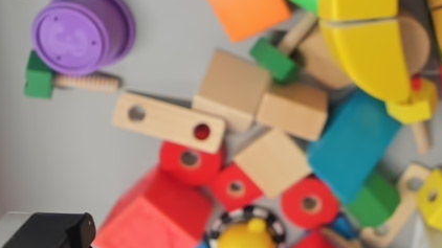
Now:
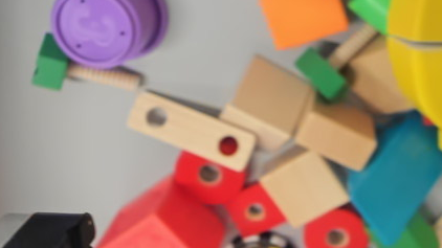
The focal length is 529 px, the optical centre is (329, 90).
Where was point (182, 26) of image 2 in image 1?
[149, 31]
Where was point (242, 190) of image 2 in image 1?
[221, 170]
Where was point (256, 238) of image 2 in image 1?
[240, 211]
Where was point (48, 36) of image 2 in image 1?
[33, 52]
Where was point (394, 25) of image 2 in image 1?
[322, 9]
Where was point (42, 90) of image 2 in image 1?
[34, 100]
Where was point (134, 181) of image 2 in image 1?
[127, 172]
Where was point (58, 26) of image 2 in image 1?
[38, 43]
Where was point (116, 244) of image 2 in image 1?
[113, 225]
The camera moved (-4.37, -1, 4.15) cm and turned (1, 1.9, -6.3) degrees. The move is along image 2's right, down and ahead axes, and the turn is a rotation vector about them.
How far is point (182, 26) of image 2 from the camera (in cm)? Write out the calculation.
In image 1: (149, 31)
Lens distortion: small
With the camera's turn undone = (149, 31) rotated by (-1, -1.9, 6.3) degrees = (137, 19)
Shift in x = 137 − 182 = -45 px
Pixels from centre = 137 − 329 = -192 px
Depth = (focal length × move right − pixels from centre × move ahead) / shift = (529 × (-4.37) − (-192) × 4.15) / (-45) = (-2311.73 − (-796.8)) / (-45) = -1514.93 / (-45) = 33.7 cm
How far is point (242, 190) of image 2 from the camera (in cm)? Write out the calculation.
In image 1: (221, 170)
Lens distortion: small
With the camera's turn undone = (221, 170) rotated by (-1, -1.9, 6.3) degrees = (194, 167)
Shift in x = 194 − 242 = -48 px
Pixels from centre = 194 − 329 = -135 px
Depth = (focal length × move right − pixels from centre × move ahead) / shift = (529 × (-4.37) − (-135) × 4.15) / (-48) = (-2311.73 − (-560.25)) / (-48) = -1751.48 / (-48) = 36.5 cm
